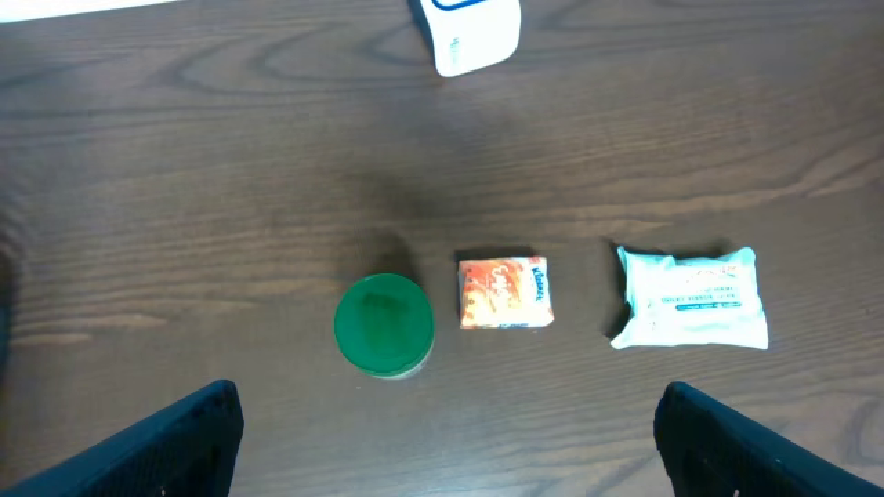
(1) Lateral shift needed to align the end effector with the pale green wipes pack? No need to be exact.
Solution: right 20 cm
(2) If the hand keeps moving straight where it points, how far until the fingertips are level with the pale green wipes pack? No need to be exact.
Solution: 24 cm
